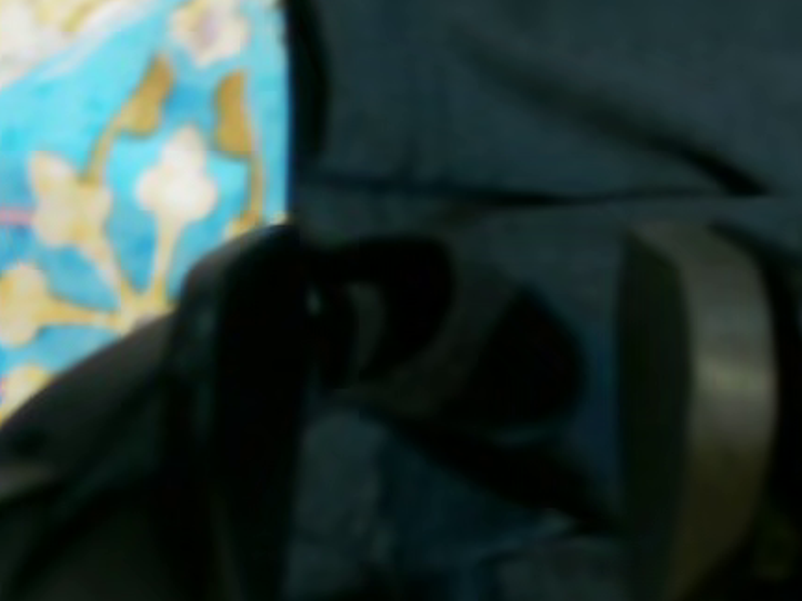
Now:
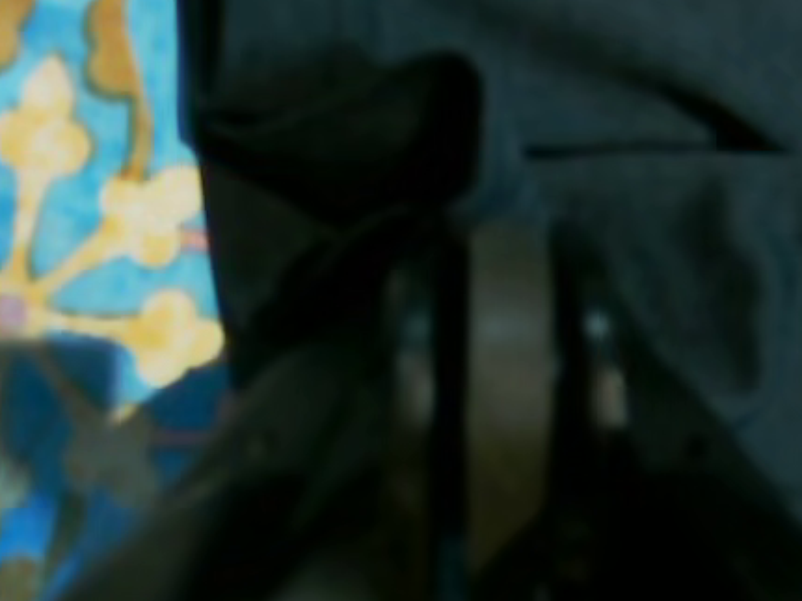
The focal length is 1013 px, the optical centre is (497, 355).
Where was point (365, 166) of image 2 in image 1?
[434, 213]
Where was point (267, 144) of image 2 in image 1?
[360, 195]
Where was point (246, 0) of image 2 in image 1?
[340, 82]
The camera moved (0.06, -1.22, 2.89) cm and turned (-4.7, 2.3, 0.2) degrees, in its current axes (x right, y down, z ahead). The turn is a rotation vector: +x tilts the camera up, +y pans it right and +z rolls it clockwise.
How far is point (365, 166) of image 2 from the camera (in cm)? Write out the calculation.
In image 1: (434, 213)
Lens distortion: small
Without the rotation = (434, 213) rotated by (4.7, -2.3, -0.2) degrees = (391, 127)
Parallax in y = 127 - 166 = -39 px
Pixels from centre = 127 - 355 = -228 px
Depth = (focal length × move down - pixels from centre × move ahead) / parallax = (1013 × (-1.22) - (-228) × 2.89) / (-39) = (-1235.86 - (-658.92)) / (-39) = -576.94 / (-39) = 14.8 cm
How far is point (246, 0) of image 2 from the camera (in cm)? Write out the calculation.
In image 1: (340, 82)
Lens distortion: small
Without the rotation = (340, 82) rotated by (4.7, -2.3, -0.2) degrees = (292, -11)
Parallax in x = 292 - 246 = 46 px
Pixels from centre = 292 - 497 = -205 px
Depth = (focal length × move right - pixels from centre × move ahead) / parallax = (1013 × 0.06 - (-205) × 2.89) / 46 = (60.78 - (-592.45)) / 46 = 653.23 / 46 = 14.2 cm
